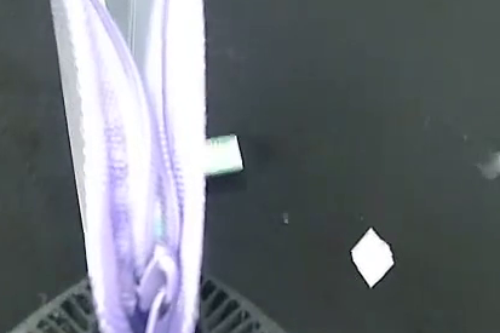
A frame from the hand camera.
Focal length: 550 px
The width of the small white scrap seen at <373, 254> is 24 millimetres.
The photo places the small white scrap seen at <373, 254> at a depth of 338 millimetres.
